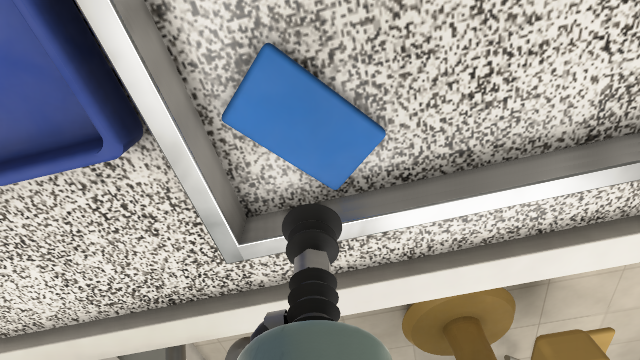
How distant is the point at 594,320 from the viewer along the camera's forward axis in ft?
6.25

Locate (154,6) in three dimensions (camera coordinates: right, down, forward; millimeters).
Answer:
(-96, -101, 173)

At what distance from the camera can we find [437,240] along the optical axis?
276 mm

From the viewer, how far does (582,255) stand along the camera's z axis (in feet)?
0.87

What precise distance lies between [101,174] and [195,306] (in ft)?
0.51

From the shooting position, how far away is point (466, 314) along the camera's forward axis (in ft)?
5.24

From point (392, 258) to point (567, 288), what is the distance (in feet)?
6.77

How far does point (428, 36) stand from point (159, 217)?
0.24 metres

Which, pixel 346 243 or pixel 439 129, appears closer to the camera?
pixel 439 129

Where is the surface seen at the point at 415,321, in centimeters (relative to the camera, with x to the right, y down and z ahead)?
(51.6, 76.5, 161.4)

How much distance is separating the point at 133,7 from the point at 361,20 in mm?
127

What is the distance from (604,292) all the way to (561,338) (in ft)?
3.67

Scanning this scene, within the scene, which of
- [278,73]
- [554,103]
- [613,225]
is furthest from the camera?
[613,225]

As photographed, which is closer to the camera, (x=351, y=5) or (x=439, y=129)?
(x=351, y=5)

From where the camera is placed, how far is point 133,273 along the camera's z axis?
285 millimetres

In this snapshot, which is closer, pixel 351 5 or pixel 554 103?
pixel 351 5

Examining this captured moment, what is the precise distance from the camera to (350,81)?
19.9 centimetres

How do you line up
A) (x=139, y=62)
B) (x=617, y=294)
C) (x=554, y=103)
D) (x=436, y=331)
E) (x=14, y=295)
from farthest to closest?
(x=617, y=294) > (x=436, y=331) > (x=14, y=295) > (x=554, y=103) > (x=139, y=62)

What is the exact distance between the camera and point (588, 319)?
189.7 cm

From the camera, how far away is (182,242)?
0.875 ft

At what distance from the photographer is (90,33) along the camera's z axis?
176 millimetres

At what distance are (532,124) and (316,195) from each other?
0.17m

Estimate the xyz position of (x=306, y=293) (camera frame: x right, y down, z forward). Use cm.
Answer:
(-0.4, 3.4, 8.9)
